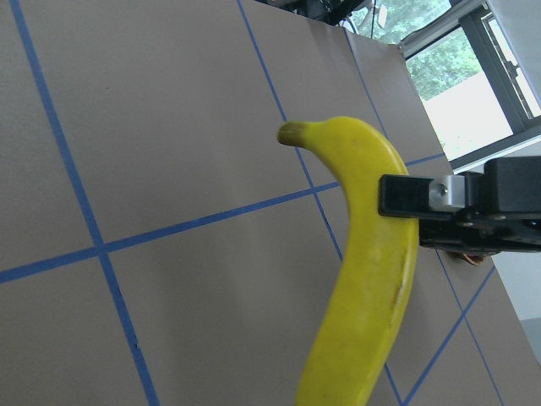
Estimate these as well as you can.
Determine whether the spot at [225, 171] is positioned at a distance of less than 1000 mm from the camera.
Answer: yes
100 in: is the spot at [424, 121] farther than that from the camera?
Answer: no
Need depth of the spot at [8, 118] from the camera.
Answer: approx. 37.6 cm
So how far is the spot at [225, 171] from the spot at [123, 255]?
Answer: approx. 19.9 cm
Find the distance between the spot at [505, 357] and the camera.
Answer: approx. 105.6 cm
